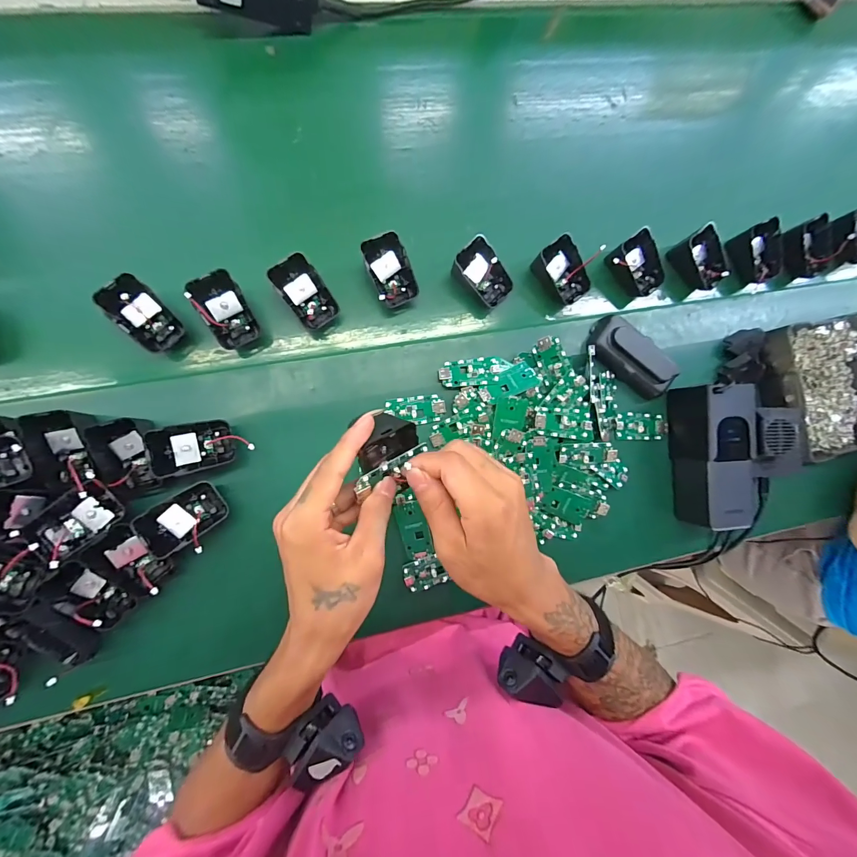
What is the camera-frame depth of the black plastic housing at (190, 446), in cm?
34.6
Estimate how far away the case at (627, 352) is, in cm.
41.9
